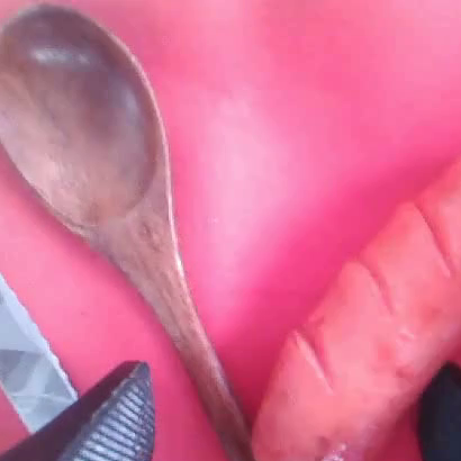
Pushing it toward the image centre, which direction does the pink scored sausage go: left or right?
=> Left.
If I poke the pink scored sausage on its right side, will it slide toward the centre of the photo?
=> Yes.
